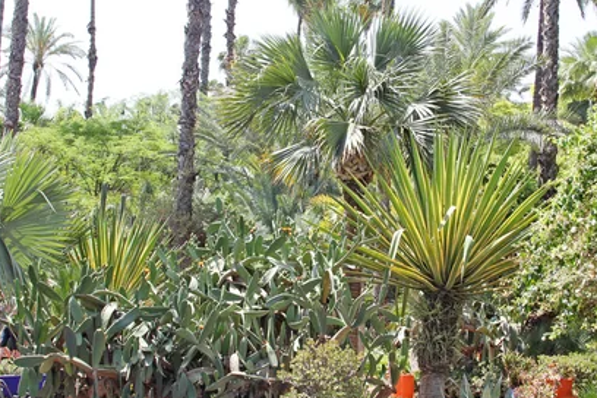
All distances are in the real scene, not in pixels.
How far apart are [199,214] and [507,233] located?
16.7 m

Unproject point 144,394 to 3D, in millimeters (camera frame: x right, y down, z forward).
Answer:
(-1608, 2035, 9304)

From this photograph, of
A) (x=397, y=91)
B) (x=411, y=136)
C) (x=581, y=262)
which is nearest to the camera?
(x=581, y=262)

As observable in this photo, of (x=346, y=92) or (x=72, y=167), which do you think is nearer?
(x=346, y=92)

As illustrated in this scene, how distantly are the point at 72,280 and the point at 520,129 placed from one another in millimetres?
12206

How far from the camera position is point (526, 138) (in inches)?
771

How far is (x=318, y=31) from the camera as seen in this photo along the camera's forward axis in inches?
567

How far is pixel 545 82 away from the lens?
61.0 ft

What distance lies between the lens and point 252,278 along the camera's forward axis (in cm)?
935

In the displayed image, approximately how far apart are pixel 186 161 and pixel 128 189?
13.3 meters

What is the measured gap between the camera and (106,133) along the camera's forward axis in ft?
99.1

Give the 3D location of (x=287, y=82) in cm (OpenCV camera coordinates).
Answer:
(-18, -186, 1440)

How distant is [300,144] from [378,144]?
5.95 ft

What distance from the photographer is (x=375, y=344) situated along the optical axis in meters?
9.67

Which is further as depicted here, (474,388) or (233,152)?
(233,152)

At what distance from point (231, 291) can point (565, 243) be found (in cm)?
377

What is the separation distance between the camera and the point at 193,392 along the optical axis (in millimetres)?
8812

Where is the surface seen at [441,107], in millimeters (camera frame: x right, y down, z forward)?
(2183, -1398, 13689)

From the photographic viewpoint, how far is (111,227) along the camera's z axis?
36.5 feet

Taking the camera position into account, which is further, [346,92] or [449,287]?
[346,92]

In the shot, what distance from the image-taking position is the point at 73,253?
38.4ft

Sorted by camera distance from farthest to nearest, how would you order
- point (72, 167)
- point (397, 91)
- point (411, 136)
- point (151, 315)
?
point (72, 167) > point (397, 91) > point (411, 136) > point (151, 315)

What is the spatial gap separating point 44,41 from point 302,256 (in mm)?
37175
